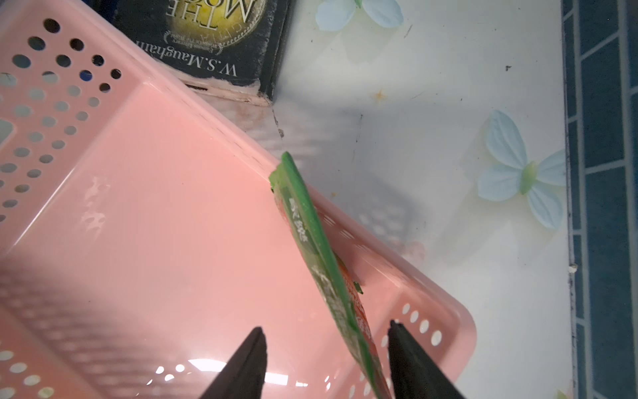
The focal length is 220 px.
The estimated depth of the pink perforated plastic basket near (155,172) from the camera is 21.3 cm.
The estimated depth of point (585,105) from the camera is 23.8 cm.
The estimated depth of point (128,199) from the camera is 21.0 cm.
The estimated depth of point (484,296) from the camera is 20.9 cm.
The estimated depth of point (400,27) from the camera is 22.9 cm.
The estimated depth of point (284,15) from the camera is 21.0 cm.
